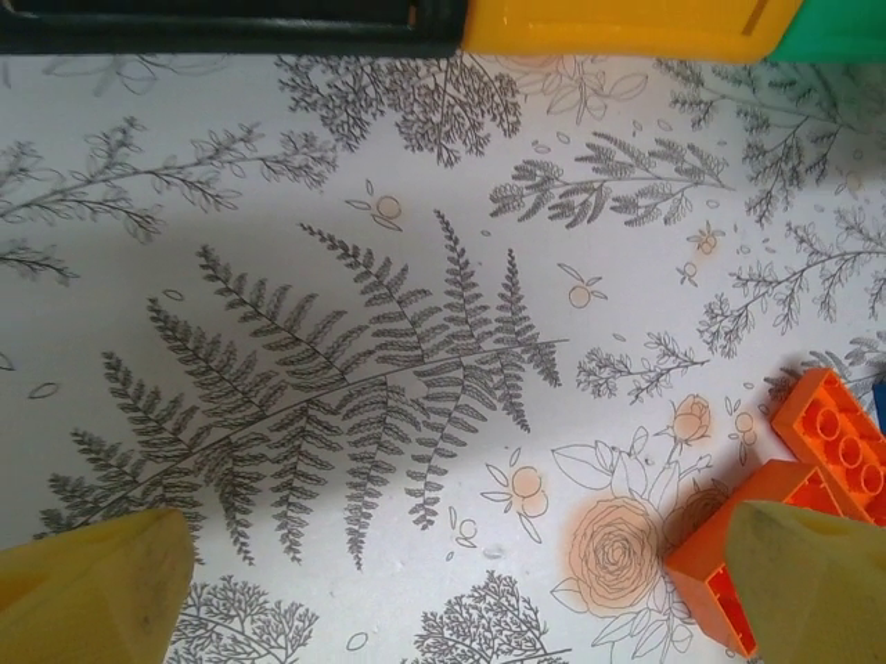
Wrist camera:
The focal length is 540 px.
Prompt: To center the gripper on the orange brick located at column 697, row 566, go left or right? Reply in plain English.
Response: For alignment with the orange brick located at column 697, row 566, the direction of travel is right.

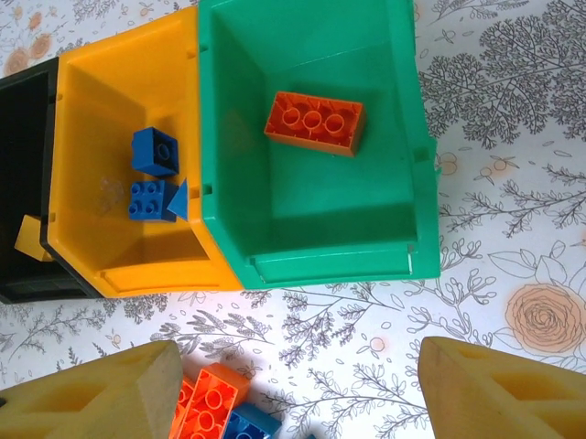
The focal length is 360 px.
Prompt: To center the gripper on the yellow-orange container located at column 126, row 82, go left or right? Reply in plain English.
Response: For alignment with the yellow-orange container, the direction of travel is left.

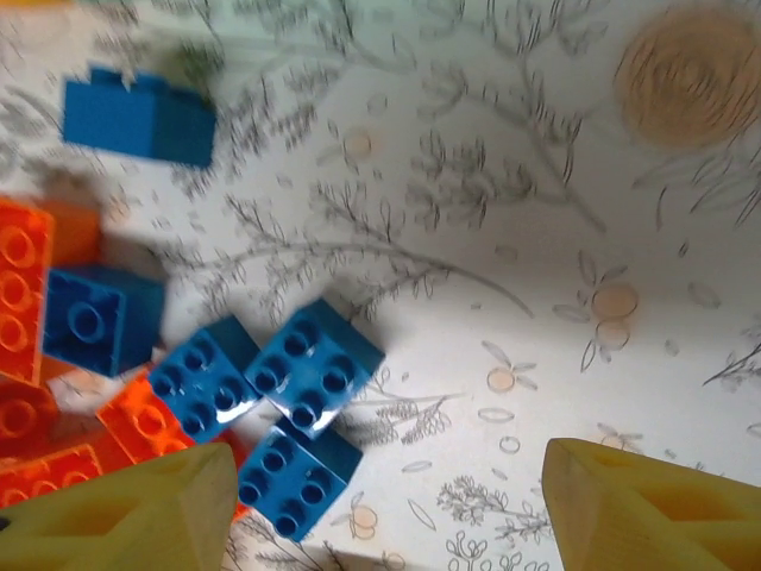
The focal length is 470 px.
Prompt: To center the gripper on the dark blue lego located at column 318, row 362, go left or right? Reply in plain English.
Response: For alignment with the dark blue lego located at column 318, row 362, the direction of travel is left.

